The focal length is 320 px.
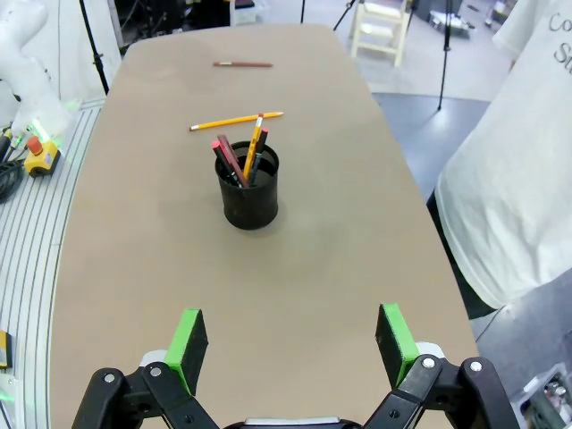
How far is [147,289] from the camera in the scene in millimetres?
415

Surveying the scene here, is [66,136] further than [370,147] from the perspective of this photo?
Yes

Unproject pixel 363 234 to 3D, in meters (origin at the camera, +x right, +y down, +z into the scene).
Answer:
(0.116, 0.013, 0.474)

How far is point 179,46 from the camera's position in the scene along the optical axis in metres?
0.761

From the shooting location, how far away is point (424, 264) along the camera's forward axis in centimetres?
44.9

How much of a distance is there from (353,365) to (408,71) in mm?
2710

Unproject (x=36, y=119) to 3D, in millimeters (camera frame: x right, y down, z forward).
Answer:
(-676, -290, 661)

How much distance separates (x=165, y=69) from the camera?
698mm

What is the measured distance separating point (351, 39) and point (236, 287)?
2.705 metres

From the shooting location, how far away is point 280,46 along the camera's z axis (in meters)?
0.765

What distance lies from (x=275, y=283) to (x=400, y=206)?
0.240 m

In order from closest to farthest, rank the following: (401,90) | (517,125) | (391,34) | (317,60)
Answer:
(517,125) < (317,60) < (401,90) < (391,34)

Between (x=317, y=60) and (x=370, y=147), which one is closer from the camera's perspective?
(x=370, y=147)

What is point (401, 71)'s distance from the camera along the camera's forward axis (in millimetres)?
2401

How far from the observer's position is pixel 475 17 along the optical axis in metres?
3.704

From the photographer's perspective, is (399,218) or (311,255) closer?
(311,255)

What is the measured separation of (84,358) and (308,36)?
2.979 ft

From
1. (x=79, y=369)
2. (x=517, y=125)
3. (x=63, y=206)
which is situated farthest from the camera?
(x=63, y=206)

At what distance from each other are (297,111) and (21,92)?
718 millimetres

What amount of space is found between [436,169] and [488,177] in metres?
1.522

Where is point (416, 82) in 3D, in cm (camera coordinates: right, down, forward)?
(106.8, -117.1, 232.9)

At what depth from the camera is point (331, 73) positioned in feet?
2.291

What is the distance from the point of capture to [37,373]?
17.26 inches
